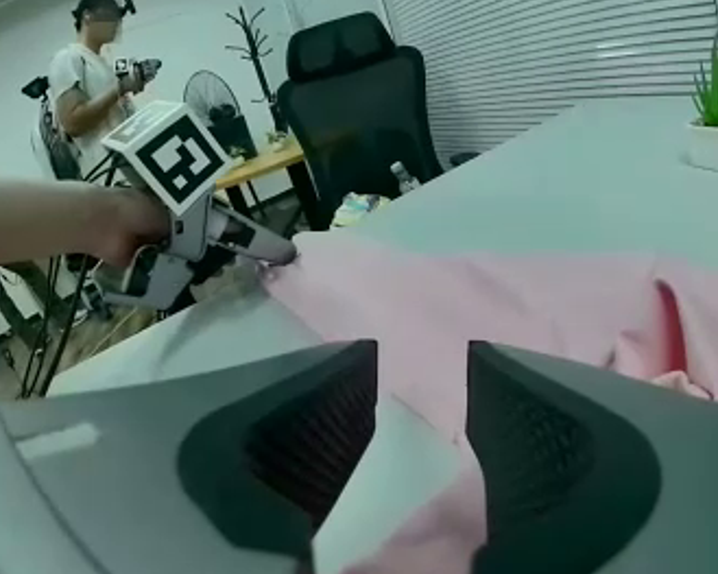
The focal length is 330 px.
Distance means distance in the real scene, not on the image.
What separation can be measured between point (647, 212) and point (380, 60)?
0.994 m

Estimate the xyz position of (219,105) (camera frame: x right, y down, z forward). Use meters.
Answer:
(-1.202, -1.386, 2.384)

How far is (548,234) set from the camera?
239 mm

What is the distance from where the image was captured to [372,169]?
1.073m

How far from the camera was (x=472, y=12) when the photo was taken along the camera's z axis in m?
0.684

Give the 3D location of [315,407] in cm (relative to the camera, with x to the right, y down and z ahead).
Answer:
(-1.1, 3.1, 8.8)

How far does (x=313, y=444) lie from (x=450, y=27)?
112.2 cm

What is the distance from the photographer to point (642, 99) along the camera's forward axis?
42.7 centimetres

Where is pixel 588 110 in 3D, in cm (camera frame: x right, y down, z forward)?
(44.4, -32.4, 47.6)

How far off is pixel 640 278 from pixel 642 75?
661mm

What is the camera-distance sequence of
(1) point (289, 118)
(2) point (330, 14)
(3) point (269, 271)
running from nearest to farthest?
(3) point (269, 271) < (1) point (289, 118) < (2) point (330, 14)

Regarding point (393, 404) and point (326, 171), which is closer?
point (393, 404)

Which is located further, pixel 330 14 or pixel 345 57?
pixel 330 14

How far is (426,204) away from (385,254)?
0.359 feet

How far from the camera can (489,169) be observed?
15.72 inches

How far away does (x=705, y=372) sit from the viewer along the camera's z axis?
0.097 metres

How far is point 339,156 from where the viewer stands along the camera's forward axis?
1062 mm

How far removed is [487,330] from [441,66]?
1.075m

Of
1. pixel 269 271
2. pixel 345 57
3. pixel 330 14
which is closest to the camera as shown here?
pixel 269 271

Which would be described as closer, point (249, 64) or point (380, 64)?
point (380, 64)

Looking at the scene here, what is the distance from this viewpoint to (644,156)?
26.6cm

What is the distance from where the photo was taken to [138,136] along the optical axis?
20.9 centimetres

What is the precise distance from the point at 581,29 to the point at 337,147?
82.0cm
